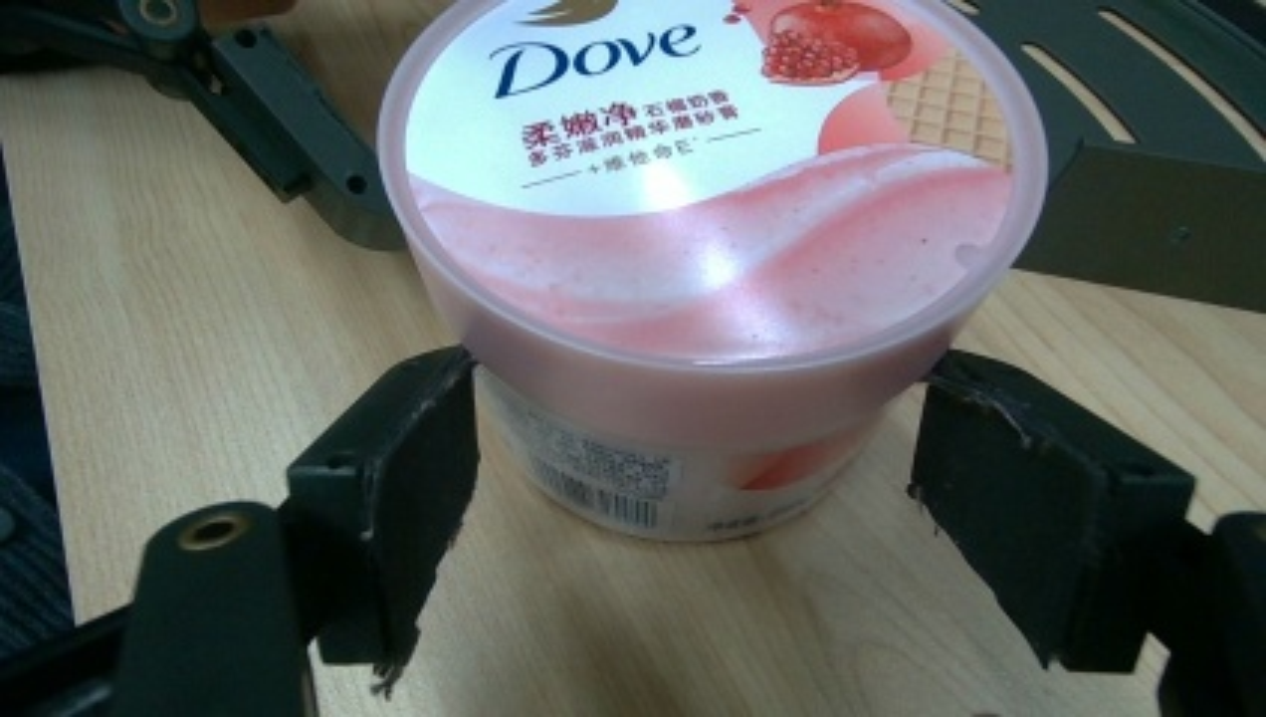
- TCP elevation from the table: 3.3cm
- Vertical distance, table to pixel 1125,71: 0.0cm
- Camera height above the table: 13.4cm
